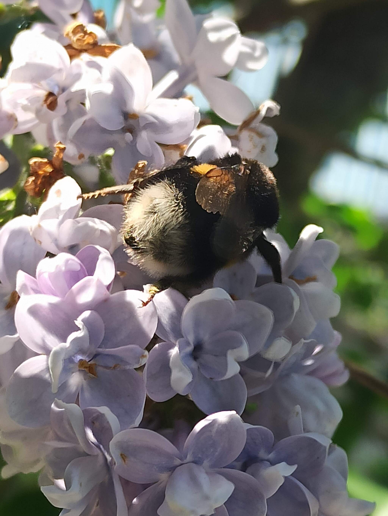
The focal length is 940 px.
(1) Planning a pinch grasp on the pale purple lilac flower at pixel (79,340): how wide is it in centimeters? Roughly is fine. Reply in plain English.
Solution: Edge to edge, the pale purple lilac flower at pixel (79,340) spans 2 centimetres.
